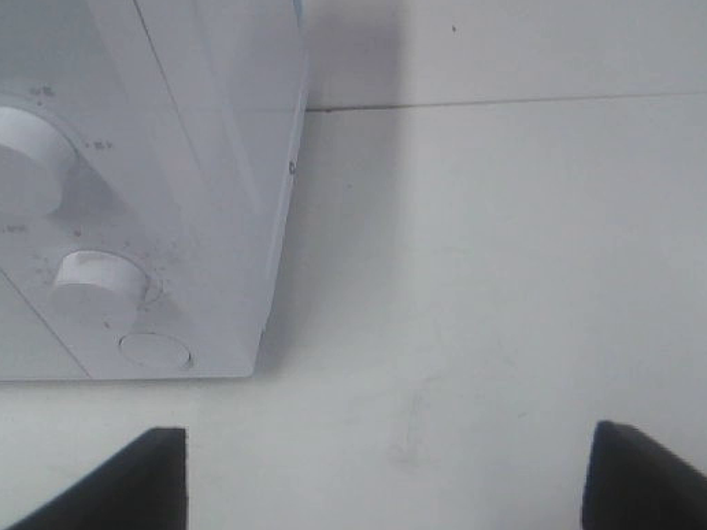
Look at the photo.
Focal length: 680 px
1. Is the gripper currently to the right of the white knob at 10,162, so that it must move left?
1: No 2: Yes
2
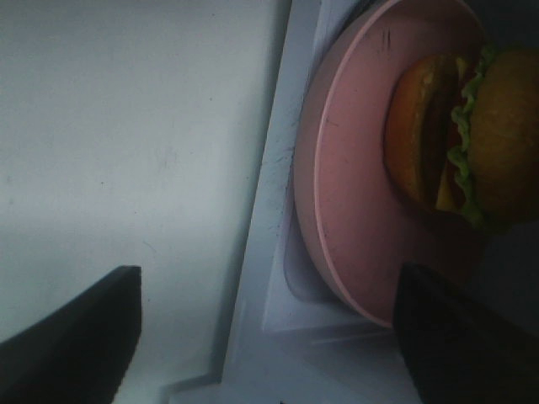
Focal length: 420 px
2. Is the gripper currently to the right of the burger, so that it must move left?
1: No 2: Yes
1
